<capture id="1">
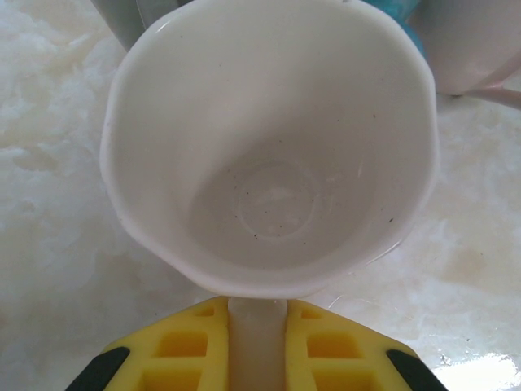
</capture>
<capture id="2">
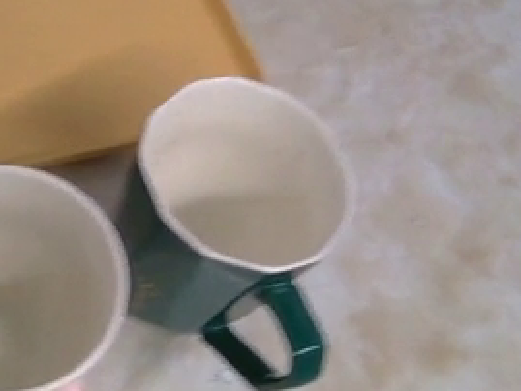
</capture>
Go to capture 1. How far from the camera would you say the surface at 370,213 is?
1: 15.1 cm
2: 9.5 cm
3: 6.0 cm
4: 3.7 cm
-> 2
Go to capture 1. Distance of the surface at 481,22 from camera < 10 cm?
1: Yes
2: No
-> 2
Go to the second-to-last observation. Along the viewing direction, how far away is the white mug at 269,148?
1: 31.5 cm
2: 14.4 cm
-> 2
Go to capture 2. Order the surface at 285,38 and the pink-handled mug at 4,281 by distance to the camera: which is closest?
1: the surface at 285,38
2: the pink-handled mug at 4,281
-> 2
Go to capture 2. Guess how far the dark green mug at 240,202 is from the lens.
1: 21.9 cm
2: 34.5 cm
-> 2
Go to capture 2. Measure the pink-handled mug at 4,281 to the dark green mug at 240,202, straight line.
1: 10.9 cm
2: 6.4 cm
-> 1
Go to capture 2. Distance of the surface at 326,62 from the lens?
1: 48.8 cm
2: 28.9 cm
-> 1
